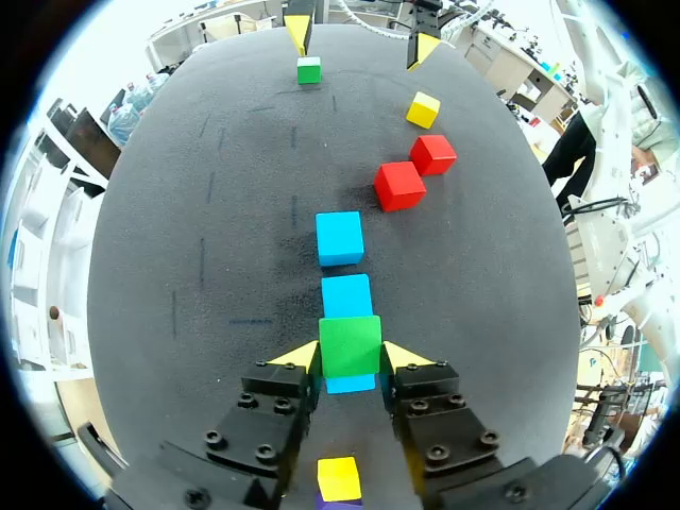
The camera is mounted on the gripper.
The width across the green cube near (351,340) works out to 3 centimeters.
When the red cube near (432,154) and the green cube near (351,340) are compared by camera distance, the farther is the red cube.
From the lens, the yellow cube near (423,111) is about 20 centimeters away.
